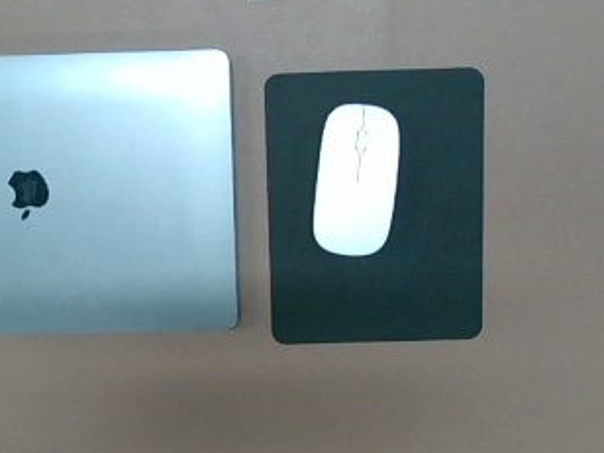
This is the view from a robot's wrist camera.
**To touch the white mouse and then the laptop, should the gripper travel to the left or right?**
Left

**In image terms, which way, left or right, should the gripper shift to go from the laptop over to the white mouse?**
Right

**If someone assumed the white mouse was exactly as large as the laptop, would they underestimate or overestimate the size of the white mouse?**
Overestimate

